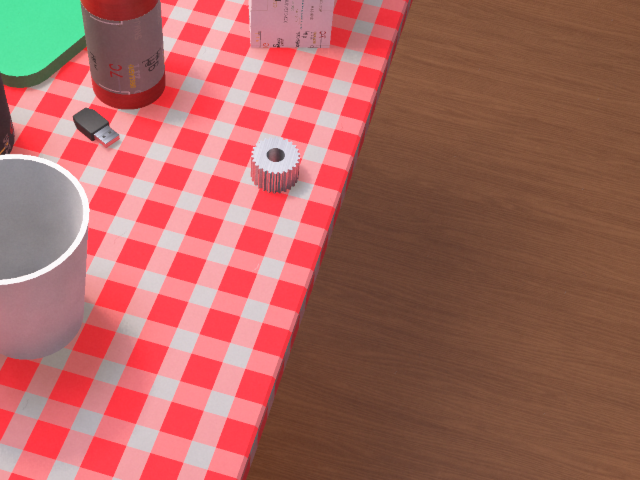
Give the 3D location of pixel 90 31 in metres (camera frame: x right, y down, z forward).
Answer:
(-0.147, -0.133, 0.687)

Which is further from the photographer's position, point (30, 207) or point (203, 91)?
point (203, 91)

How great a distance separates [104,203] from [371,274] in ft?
2.505

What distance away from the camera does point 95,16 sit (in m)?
0.672

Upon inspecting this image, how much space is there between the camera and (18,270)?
63.9 centimetres

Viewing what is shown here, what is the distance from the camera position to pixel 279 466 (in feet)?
4.091

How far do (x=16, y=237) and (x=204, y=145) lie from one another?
0.500 ft

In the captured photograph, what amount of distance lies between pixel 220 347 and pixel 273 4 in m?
0.257

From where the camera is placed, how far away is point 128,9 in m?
0.665

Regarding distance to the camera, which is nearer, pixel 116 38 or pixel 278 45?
pixel 116 38

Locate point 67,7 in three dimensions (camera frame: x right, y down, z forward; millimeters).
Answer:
(-184, -169, 783)

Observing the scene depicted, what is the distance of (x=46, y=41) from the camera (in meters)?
0.761

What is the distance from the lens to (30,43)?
759 millimetres

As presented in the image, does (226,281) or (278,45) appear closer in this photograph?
(226,281)

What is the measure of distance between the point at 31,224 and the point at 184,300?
100 mm

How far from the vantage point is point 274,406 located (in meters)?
1.293

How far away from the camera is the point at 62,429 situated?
0.591 metres
